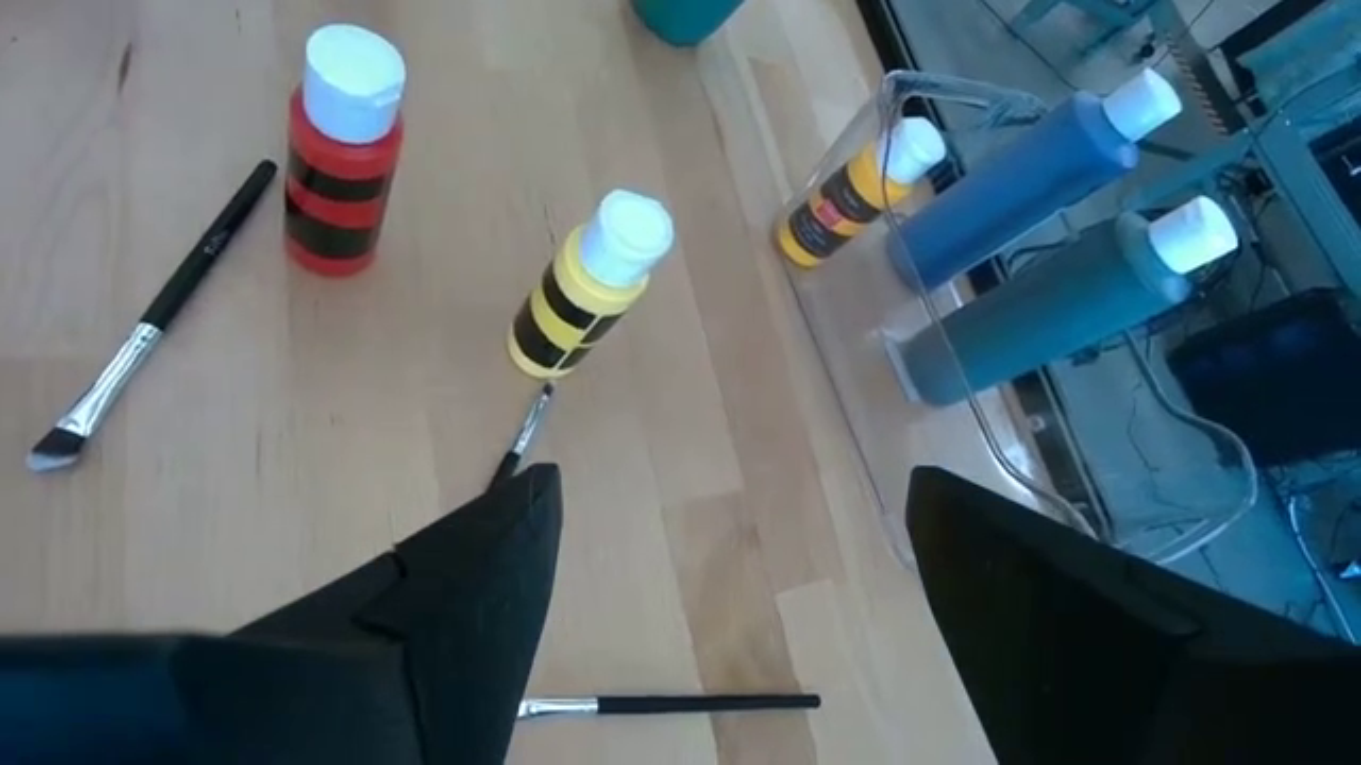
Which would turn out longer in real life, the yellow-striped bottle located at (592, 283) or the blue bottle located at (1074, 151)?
the blue bottle
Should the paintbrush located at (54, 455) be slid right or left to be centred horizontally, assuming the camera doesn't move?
right
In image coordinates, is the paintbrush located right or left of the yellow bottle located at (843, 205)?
left
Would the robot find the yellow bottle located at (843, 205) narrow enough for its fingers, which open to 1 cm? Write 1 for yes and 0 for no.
0
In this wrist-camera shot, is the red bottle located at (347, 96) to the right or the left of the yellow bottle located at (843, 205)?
left
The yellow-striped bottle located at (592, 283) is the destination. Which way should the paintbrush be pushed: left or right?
right
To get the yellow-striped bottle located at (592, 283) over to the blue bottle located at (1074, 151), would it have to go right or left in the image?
right
